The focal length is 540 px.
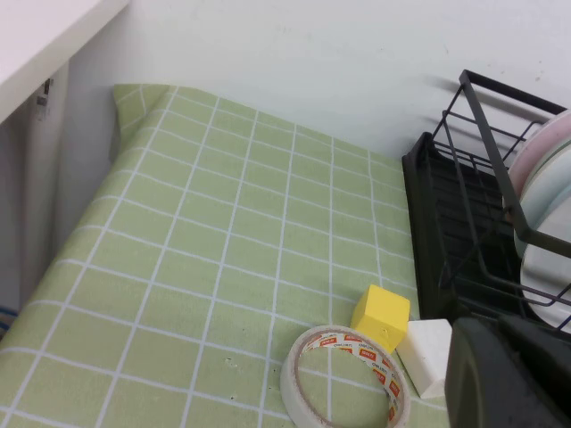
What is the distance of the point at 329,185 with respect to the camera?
23.80 inches

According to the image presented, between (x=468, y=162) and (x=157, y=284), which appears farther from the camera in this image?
(x=468, y=162)

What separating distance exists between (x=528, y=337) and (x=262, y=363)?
1.003 ft

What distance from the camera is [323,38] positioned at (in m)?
0.643

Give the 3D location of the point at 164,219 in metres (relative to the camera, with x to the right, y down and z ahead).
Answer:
(-0.101, -0.002, 0.465)

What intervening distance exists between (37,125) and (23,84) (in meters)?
0.193

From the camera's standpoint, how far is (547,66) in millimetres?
661

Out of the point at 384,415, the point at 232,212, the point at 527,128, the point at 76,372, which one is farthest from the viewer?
the point at 527,128

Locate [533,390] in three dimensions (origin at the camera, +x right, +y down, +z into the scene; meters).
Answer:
(0.038, 0.026, 0.082)

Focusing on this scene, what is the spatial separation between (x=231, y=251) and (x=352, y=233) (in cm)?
14.4

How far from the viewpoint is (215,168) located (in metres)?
0.551

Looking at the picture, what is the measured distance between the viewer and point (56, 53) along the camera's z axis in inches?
18.86

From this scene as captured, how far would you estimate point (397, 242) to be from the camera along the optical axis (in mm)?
565

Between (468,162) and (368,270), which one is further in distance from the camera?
(468,162)

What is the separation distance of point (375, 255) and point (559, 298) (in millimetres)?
164

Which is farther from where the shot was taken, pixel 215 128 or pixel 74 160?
pixel 74 160

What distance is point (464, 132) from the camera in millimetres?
715

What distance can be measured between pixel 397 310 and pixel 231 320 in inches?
5.10

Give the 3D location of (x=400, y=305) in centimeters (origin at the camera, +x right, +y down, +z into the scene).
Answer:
(9.4, 6.7, 42.8)

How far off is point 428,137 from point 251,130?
23.6 cm

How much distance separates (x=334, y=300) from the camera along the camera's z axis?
1.525 ft

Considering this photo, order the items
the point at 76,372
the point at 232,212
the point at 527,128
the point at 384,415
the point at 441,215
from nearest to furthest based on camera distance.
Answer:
the point at 76,372 → the point at 384,415 → the point at 232,212 → the point at 441,215 → the point at 527,128

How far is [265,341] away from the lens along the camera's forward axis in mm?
403
